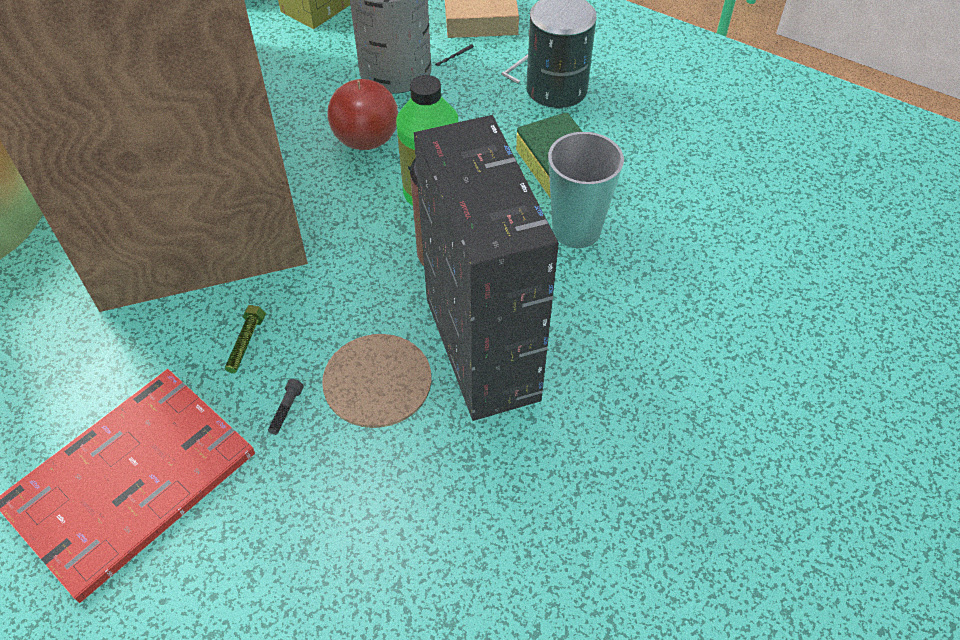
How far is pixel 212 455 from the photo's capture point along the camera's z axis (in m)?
0.76

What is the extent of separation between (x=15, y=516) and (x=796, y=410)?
679 mm

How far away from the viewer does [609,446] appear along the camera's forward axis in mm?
779

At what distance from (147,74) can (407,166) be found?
29.2 centimetres

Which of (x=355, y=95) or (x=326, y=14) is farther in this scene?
(x=326, y=14)

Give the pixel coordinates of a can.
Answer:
(560,52)

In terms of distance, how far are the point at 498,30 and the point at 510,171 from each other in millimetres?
518

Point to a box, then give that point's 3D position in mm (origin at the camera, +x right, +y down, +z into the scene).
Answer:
[485, 264], at (4, -39, 623)

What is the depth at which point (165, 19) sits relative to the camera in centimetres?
65.2

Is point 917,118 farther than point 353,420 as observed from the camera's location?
Yes

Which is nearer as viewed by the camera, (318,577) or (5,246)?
(318,577)

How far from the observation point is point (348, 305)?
0.87 m

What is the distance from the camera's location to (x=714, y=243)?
92.1 centimetres

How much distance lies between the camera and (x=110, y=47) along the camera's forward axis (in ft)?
2.15

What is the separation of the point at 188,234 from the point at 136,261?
57 millimetres

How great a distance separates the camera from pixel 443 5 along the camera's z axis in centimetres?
117.1

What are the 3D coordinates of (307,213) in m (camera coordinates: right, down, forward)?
(-0.185, -0.114, 0.947)

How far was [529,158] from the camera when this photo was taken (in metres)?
0.97

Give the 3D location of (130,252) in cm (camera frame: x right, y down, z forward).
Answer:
(-32.4, -6.3, 81.9)
